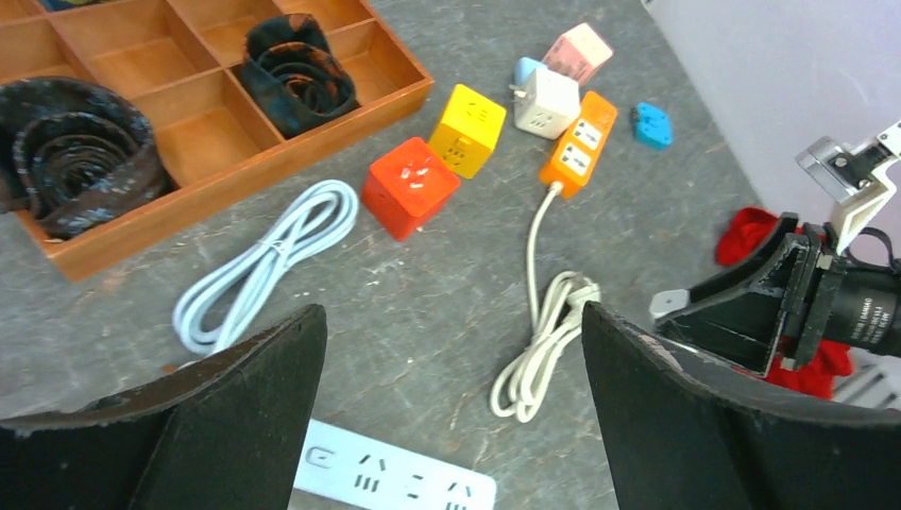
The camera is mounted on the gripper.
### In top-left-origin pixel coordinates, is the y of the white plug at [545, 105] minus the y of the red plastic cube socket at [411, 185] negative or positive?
negative

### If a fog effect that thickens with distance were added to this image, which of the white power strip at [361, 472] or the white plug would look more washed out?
the white plug

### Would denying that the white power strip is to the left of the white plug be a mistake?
yes

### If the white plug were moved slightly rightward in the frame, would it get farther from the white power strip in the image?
yes

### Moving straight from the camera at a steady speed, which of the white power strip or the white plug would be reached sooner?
the white power strip

